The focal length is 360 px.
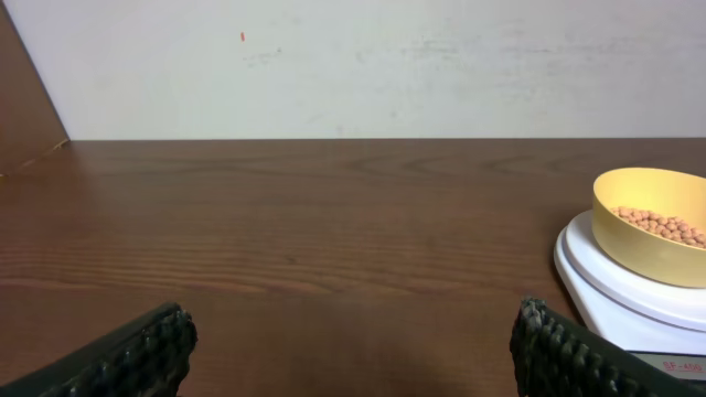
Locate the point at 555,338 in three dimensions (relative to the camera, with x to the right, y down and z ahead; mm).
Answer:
(46, 32, 82)

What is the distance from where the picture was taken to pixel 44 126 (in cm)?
58.9

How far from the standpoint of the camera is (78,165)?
0.54 meters

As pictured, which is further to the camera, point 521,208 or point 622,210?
point 521,208

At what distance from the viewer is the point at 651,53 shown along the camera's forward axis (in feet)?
1.73

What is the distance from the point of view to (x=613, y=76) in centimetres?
54.6

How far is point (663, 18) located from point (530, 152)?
0.26 m

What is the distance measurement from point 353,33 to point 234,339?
0.44 metres

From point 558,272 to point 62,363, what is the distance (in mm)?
359

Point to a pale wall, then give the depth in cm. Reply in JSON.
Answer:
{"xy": [353, 66], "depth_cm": 54.9}

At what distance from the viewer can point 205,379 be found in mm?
246

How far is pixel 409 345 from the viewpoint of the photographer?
0.27 metres

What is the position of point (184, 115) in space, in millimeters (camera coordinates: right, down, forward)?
(-289, -141, 602)

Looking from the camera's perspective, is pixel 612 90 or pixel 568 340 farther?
pixel 612 90

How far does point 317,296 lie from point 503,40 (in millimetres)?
457

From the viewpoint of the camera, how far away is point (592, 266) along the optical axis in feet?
0.93

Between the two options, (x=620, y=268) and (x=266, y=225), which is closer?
(x=620, y=268)

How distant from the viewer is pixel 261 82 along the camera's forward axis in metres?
0.57
